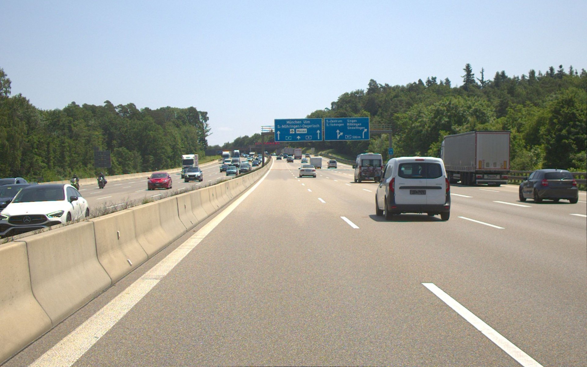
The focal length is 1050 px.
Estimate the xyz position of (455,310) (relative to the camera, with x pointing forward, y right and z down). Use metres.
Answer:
(11.20, 1.76, 1.39)

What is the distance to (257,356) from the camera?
8409 mm

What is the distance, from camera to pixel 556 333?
31.8 ft

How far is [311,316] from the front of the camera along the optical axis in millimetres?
10789

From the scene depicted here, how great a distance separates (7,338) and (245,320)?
2.84m

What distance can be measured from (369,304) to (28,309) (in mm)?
4135

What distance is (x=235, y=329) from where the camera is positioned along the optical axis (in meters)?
9.86

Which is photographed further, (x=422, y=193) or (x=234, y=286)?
(x=422, y=193)

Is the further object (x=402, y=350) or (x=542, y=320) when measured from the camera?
(x=542, y=320)

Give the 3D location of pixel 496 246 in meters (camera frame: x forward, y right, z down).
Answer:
(19.94, 3.89, 1.26)

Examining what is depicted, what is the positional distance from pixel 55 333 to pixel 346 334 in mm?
2635

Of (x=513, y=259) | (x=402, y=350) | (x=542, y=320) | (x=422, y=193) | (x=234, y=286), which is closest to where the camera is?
(x=402, y=350)

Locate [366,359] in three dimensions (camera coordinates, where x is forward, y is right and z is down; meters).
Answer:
(8.30, 0.59, 1.41)

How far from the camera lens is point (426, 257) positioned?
17629 millimetres

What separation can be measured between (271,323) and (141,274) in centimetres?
482

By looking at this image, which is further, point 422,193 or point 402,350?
point 422,193

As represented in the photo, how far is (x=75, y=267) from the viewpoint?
37.2 ft

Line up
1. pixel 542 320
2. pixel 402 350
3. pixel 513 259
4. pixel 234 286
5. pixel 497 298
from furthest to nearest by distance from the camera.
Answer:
1. pixel 513 259
2. pixel 234 286
3. pixel 497 298
4. pixel 542 320
5. pixel 402 350

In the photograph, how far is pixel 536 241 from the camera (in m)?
21.7

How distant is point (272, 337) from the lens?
369 inches

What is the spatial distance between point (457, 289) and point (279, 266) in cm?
358

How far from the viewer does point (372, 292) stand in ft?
42.1

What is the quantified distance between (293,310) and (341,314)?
1.80ft
